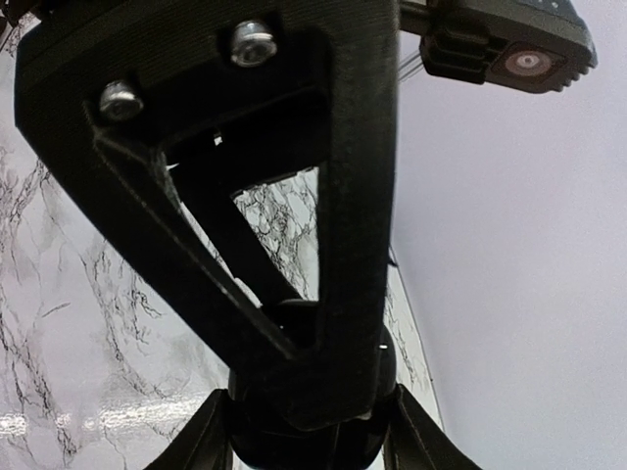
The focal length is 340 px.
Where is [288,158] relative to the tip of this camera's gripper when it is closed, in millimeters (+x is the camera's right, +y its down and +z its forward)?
(-6, -73, 3)

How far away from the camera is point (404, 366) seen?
0.53m

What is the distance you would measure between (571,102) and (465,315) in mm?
458

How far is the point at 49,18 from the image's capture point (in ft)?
0.11

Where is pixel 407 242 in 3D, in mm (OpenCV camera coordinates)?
(212, 20, 683)

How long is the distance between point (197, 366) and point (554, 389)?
0.57 meters

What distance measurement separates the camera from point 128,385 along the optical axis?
0.797 feet

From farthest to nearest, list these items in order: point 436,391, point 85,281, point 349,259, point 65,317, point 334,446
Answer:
point 436,391
point 85,281
point 65,317
point 334,446
point 349,259

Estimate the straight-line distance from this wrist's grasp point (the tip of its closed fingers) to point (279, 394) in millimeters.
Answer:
44

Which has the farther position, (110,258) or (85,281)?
(110,258)

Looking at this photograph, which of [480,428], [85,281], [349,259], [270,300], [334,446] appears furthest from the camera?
[480,428]

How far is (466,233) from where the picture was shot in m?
0.60

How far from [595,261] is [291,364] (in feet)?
2.00

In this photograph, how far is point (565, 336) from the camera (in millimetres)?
439

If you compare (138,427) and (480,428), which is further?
(480,428)

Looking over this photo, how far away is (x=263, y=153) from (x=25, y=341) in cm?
25.7

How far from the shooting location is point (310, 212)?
0.53 metres

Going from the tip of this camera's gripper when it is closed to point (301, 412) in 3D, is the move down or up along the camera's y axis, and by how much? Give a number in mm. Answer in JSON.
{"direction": "up", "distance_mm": 18}

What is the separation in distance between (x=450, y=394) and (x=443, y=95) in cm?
61.9

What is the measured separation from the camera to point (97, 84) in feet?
0.13

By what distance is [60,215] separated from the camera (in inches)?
10.19

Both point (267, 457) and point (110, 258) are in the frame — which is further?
point (110, 258)

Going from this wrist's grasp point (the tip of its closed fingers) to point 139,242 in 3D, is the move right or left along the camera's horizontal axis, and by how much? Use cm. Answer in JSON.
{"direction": "left", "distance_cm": 2.7}

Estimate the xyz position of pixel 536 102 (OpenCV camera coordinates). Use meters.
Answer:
(0.443, -0.250, 0.509)

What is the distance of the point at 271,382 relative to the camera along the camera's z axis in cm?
5.5

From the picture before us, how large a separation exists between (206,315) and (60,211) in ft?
0.99

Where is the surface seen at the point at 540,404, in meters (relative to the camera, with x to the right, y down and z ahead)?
(0.418, 0.306, 0.446)
